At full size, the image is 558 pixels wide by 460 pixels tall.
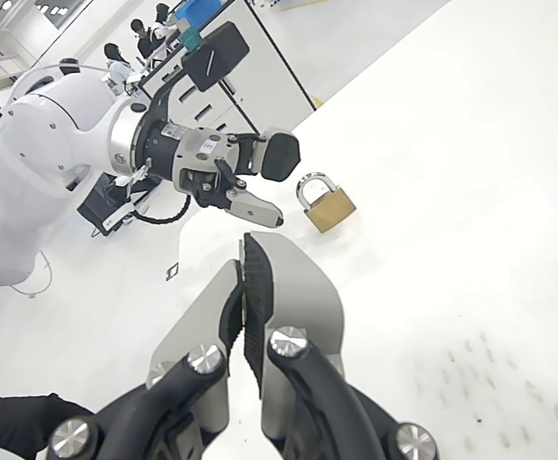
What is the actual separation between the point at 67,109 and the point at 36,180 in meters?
0.099

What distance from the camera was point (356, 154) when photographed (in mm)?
478

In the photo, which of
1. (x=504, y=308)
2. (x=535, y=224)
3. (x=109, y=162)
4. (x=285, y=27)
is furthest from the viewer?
(x=285, y=27)

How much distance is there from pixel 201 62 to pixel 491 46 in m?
0.367

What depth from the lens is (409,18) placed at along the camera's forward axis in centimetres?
275.3

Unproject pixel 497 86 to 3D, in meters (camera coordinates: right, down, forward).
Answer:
(0.223, -0.147, 0.398)

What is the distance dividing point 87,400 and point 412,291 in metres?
2.203

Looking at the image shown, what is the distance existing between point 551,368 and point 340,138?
40.4 cm

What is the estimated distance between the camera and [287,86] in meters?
2.376

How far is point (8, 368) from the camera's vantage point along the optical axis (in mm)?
2697

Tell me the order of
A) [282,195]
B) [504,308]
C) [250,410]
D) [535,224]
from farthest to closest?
1. [282,195]
2. [250,410]
3. [535,224]
4. [504,308]

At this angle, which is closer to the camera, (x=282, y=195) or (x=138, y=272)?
(x=282, y=195)

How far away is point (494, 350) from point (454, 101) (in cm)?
30.6

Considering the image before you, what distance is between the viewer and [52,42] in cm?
514.8

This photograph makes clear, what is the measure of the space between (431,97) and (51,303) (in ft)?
12.719

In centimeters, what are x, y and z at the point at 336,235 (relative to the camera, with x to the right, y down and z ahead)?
(6.0, 0.5, 38.6)

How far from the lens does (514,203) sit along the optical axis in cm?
28.2

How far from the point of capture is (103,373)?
1.964 meters

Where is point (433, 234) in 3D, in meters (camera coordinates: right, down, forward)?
(0.124, 0.004, 0.307)

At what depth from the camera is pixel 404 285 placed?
286 mm

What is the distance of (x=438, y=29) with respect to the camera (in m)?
0.584

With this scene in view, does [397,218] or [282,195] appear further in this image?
[282,195]
